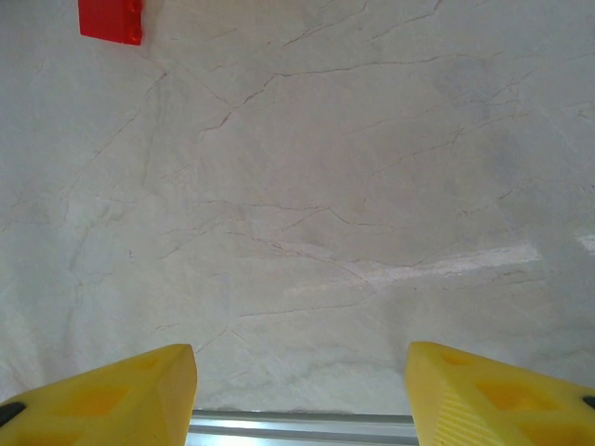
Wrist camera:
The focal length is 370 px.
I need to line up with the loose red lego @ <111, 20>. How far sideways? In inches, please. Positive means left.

+4.7

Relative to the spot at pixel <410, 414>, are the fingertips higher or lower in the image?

higher

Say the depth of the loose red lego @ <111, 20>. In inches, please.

9.1

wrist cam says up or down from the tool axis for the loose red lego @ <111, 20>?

up

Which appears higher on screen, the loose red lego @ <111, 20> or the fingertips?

the loose red lego @ <111, 20>

